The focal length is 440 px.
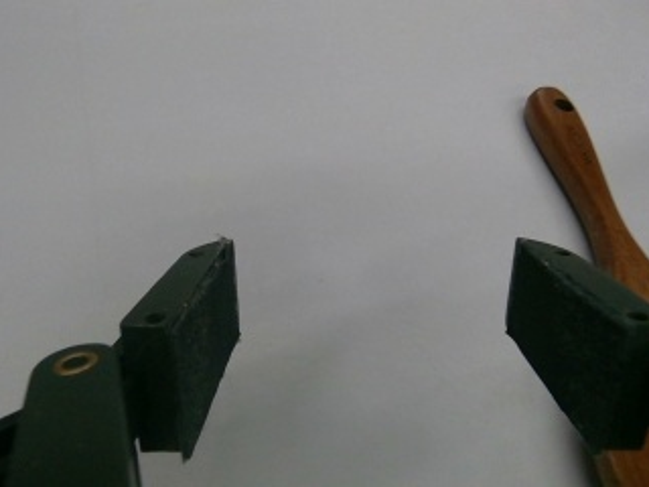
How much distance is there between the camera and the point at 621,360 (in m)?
0.07

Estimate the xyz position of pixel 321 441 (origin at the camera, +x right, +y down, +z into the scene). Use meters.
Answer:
(-0.001, 0.057, 0.126)

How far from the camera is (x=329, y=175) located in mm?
185

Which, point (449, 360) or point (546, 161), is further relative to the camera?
point (546, 161)

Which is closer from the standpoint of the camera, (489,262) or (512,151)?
(489,262)

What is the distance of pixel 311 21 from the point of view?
253 mm

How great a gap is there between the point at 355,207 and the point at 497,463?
10.0cm

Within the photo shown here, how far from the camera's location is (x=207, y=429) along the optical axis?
0.411 ft

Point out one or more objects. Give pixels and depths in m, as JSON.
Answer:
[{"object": "wooden spoon", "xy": [609, 234], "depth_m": 0.166}]

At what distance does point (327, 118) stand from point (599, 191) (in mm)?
121

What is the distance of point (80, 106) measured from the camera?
0.20 meters

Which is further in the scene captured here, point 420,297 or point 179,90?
point 179,90

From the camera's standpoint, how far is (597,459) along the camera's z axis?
0.13m

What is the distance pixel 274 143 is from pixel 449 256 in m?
0.09

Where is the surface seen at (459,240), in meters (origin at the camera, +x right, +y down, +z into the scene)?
(0.053, -0.001, 0.172)

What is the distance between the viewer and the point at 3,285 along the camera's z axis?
0.472ft

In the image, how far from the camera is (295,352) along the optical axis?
140 millimetres

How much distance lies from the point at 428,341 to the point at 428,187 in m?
0.07
